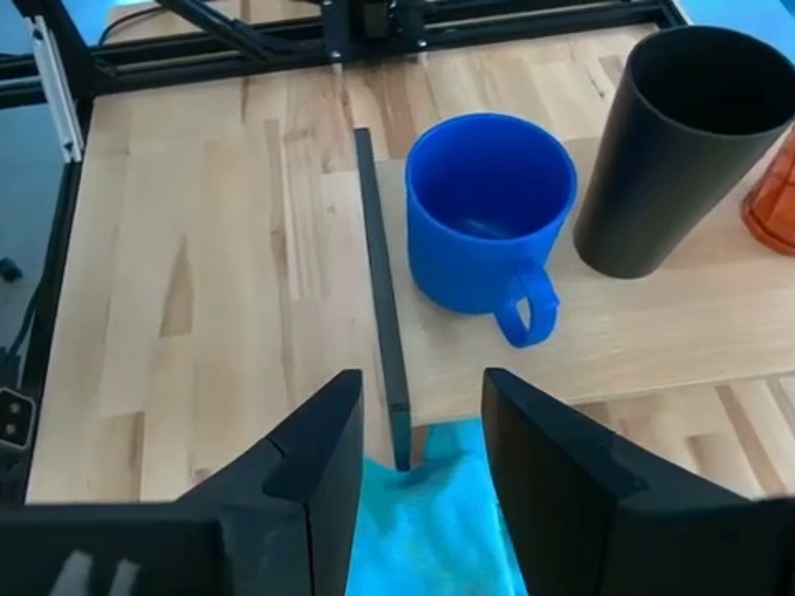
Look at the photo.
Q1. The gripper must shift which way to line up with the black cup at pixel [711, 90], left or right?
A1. Right

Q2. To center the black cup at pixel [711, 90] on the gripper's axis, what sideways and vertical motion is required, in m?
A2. 0.160 m to the right, 0.060 m up

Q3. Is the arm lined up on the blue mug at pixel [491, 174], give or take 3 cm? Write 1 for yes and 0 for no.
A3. 0

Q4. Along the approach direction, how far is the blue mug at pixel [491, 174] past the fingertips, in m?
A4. 0.227 m

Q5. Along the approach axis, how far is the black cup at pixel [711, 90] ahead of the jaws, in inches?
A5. 7.8 in

